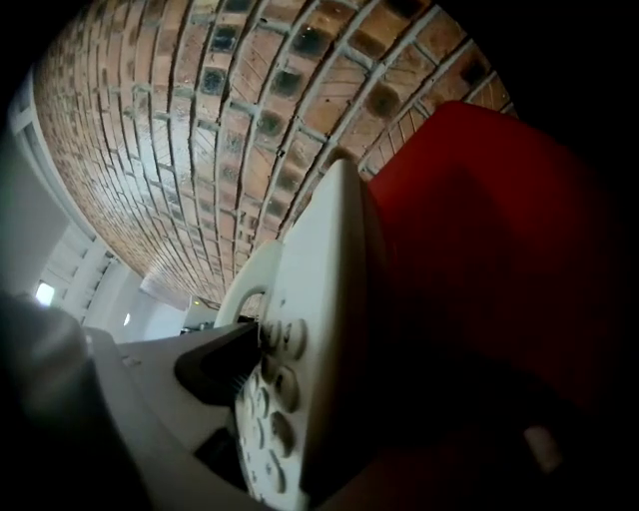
How much distance separates the camera from the point at (314,138) (cm)? Return JSON.
Answer: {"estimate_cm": 20.7}
How much distance separates the camera from the point at (284,171) (cm)? Return JSON.
Answer: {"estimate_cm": 25.7}
How much distance separates the camera from the point at (257,238) (cm)? Return JSON.
Answer: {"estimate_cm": 41.6}
How much distance separates the camera from the point at (309,164) (cm)? Return JSON.
Answer: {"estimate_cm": 24.2}
How much distance separates the camera from the point at (256,175) (cm)? Return JSON.
Answer: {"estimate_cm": 26.7}
